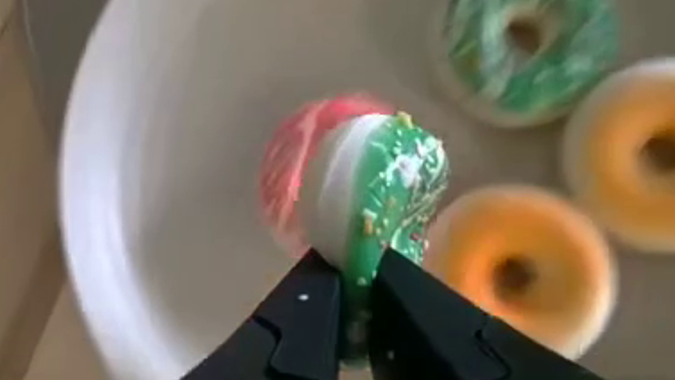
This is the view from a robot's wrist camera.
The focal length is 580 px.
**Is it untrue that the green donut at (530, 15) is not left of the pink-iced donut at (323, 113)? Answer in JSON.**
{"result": "no"}

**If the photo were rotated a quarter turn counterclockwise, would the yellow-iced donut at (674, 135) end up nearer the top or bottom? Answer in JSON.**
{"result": "top"}

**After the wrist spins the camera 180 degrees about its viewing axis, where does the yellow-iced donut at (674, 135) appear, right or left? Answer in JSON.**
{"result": "left"}

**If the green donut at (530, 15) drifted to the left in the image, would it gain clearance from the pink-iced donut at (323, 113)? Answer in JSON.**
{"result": "no"}

